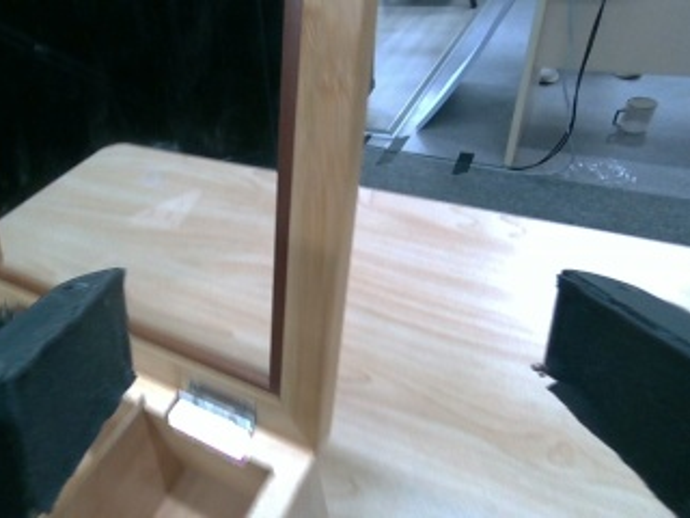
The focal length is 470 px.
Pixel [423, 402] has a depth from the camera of 273 millimetres.
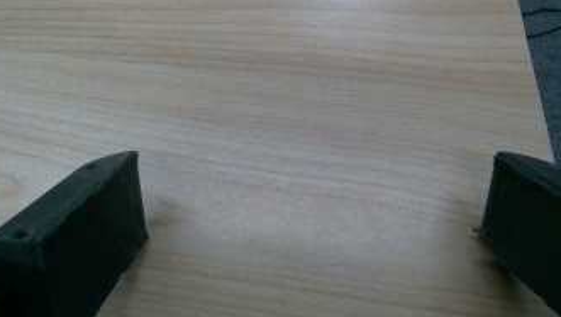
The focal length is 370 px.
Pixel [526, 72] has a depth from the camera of 120 millimetres.
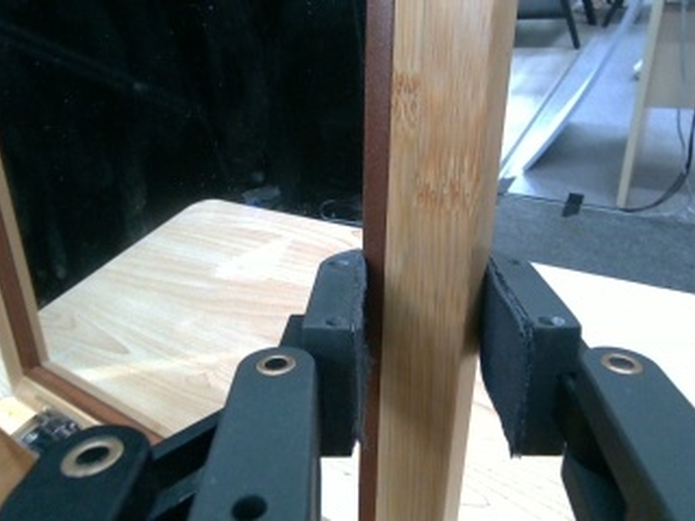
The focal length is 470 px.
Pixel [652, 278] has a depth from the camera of 1177 millimetres.
